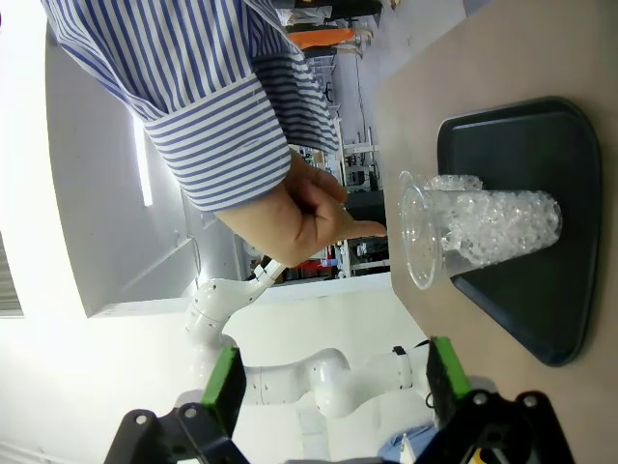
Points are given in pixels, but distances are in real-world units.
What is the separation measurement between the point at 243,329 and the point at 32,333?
1.21 metres

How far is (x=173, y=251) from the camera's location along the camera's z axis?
3307 mm

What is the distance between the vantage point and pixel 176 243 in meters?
3.42

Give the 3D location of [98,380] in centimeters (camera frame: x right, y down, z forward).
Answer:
(-99.2, 66.3, 141.6)

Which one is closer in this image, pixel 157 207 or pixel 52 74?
pixel 52 74

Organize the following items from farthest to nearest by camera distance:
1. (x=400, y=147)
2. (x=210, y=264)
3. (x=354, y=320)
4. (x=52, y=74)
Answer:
1. (x=210, y=264)
2. (x=52, y=74)
3. (x=354, y=320)
4. (x=400, y=147)

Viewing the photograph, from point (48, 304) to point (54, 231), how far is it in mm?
429

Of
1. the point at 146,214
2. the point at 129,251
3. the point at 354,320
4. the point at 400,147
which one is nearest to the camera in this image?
the point at 400,147

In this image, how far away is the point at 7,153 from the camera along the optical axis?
62.17 inches

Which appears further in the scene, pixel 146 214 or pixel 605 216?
pixel 146 214

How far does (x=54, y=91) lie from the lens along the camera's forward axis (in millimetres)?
1686

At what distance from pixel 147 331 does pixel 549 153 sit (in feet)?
5.00

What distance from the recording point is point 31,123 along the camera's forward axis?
1.60 m

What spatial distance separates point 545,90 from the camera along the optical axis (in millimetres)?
284

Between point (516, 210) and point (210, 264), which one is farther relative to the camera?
point (210, 264)

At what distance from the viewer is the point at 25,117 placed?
1589 mm

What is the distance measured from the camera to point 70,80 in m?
1.83

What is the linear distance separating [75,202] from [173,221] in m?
1.44

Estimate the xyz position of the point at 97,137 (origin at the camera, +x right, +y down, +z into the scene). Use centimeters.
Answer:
(-149.1, -76.3, 217.4)

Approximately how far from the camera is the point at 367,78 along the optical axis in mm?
4243

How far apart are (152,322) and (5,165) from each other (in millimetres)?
1464

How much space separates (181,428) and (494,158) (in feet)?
1.63

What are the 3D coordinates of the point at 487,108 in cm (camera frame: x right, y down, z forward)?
(25.2, -18.4, 41.3)
